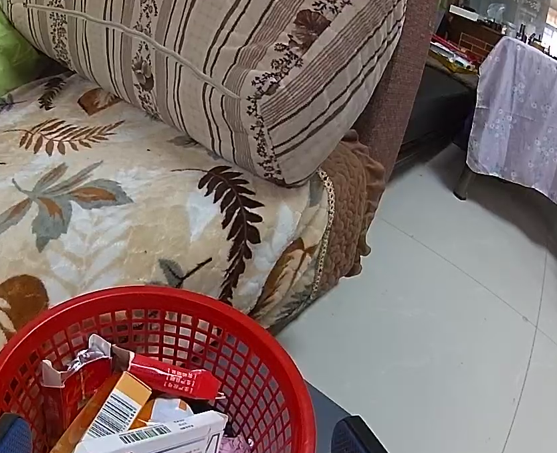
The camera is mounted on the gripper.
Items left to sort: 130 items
depth of the spot at pixel x=99, y=397
In centimetres, please. A rough figure will do. Answer in JSON.
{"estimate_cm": 25}
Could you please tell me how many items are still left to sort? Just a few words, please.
130 items
Tell me the distance from the camera to the red wrapper at pixel x=176, y=376. In centimetres, please. A rough figure will do. Answer in JSON.
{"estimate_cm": 27}
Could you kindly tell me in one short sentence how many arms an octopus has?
An octopus has eight arms.
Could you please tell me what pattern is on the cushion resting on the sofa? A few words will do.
Stripes with floral bands
what depth is the spot at pixel x=293, y=9 at
In centimetres, please. A rough figure will do. Answer in JSON.
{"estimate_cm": 37}
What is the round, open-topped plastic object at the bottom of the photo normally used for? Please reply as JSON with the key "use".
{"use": "holding or collecting items"}
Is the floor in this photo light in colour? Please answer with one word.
Yes
